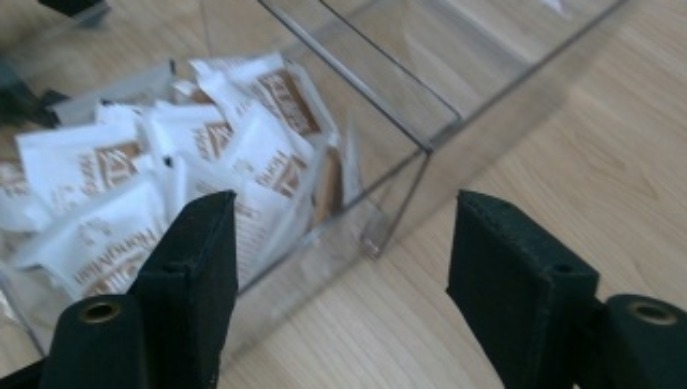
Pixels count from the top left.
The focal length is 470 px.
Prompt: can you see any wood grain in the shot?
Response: Yes, the surface has a light wood grain.

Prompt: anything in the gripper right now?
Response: Nothing, the jaws are open.

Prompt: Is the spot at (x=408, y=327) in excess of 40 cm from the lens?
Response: no

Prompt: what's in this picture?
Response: Two black gripper fingers are over a wood-grain surface with a clear divided container that has white sachets with brown print on one side.

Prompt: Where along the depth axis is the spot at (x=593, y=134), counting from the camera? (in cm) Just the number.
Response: 32.4

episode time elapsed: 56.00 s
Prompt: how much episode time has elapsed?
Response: 56.00 s

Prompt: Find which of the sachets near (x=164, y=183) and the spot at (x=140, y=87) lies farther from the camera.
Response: spot at (x=140, y=87)

